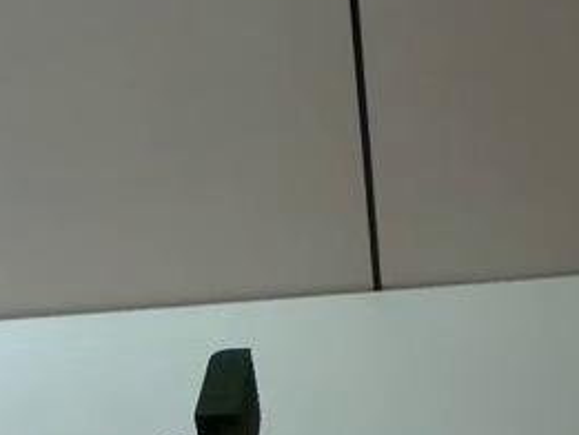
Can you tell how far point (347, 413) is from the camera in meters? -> 0.433 metres
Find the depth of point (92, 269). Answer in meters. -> 0.493 metres
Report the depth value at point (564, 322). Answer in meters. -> 0.452 metres
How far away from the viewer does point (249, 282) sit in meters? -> 0.489 metres
